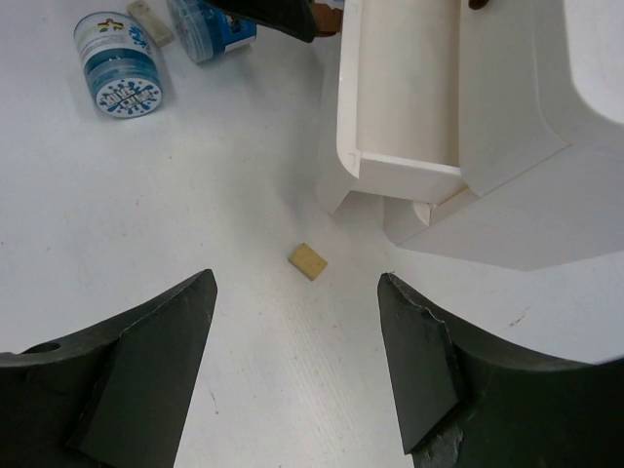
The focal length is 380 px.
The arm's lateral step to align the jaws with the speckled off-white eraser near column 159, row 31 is six inches left.
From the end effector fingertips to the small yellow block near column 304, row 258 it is nine inches.
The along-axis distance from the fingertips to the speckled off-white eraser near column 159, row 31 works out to fourteen inches.
